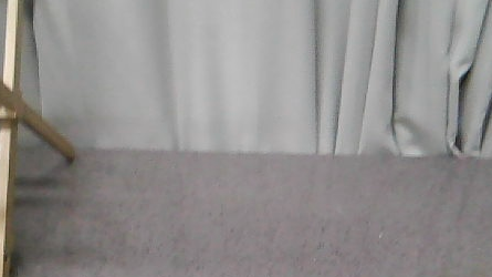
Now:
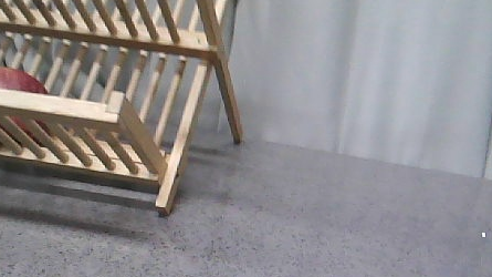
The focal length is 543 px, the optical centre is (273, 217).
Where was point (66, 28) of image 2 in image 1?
out of view
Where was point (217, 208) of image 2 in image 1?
[58, 273]
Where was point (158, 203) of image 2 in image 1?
out of view
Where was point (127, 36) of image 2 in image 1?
out of view
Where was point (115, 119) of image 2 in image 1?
out of view
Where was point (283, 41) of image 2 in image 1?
[94, 51]
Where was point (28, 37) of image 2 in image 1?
out of view
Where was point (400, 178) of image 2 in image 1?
[242, 175]
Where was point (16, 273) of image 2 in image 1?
out of view
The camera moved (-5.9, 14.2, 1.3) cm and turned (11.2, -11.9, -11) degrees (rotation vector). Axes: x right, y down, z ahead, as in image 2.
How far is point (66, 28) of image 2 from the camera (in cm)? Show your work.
Match in image 1: out of view, so can't triangulate
Depth by eye ≈ 57.4 cm
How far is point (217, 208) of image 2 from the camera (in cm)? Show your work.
Match in image 1: (58, 273)
Lens distortion: small
Without the rotation = (58, 273) rotated by (-11.2, 11.9, 11) degrees = (159, 346)
Parallax in y = 346 - 208 = 138 px
Pixels from centre = 346 - 217 = 129 px
Depth = (focal length · move down - pixels from centre · move ahead) / parallax = (543 · 14.2 - 129 · 1.3) / 138 = (7710.6 - 167.7) / 138 = 7542.9 / 138 = 54.7 cm
